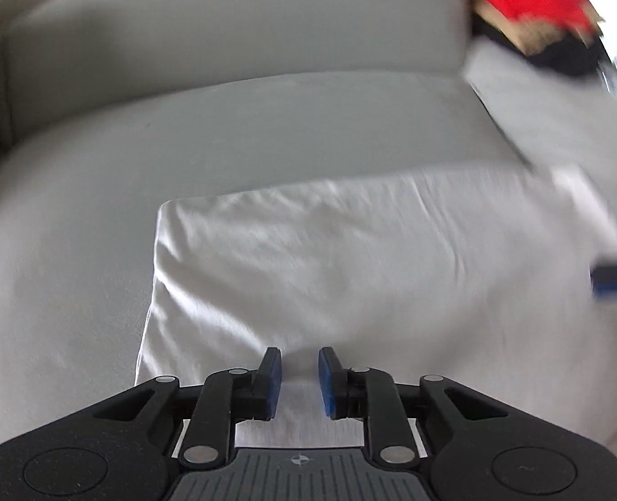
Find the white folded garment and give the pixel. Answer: 344,266
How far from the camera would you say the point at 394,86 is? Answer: about 45.7 centimeters
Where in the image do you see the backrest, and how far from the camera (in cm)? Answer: 231,31, 49.1 centimeters
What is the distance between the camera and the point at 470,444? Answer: about 5.7 centimeters
